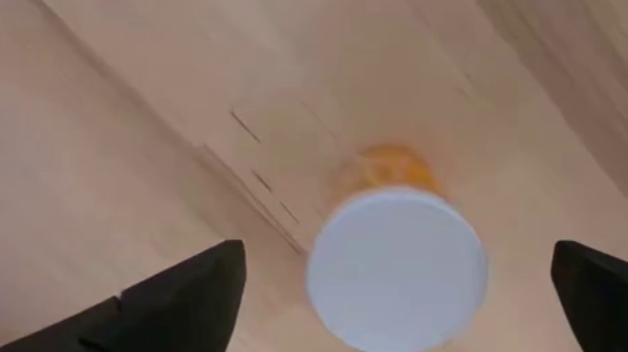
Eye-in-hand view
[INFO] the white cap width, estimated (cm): 4.3
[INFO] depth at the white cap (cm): 10.5
